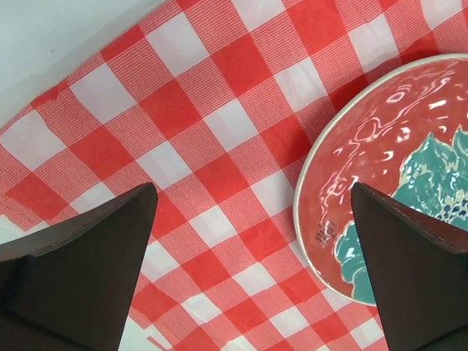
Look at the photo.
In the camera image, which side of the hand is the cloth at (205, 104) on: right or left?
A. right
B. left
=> B.
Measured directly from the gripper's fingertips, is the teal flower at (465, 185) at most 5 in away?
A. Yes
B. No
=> B.
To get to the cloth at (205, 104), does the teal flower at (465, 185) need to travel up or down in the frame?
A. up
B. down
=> A.
